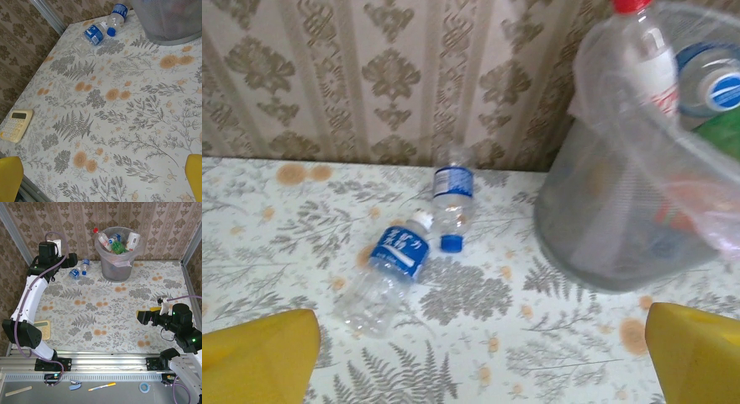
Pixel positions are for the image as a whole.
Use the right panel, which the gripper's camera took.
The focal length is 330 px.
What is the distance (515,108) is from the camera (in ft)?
1.50

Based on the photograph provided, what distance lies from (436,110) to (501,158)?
14.9cm

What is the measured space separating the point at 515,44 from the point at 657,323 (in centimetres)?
35.7

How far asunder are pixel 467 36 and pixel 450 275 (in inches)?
11.52

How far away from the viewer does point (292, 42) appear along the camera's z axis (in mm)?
341

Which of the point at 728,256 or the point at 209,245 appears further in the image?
the point at 209,245

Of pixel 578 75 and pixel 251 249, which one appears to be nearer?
pixel 578 75

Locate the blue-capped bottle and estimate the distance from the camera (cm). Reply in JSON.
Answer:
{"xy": [453, 198], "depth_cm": 44.1}

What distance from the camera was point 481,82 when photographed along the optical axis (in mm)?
414

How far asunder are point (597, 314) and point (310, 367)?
428mm

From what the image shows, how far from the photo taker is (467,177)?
459mm

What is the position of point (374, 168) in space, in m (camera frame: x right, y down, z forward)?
(-0.153, -0.052, 0.506)

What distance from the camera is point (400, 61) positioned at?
376mm

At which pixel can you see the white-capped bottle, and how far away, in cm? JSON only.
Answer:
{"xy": [391, 261], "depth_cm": 37.2}

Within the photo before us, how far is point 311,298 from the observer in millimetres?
393

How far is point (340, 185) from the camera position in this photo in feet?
1.58

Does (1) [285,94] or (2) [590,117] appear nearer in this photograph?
(2) [590,117]

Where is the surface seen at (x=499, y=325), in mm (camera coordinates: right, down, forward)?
(33, 156, 416)

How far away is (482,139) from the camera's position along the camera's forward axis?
50.3cm
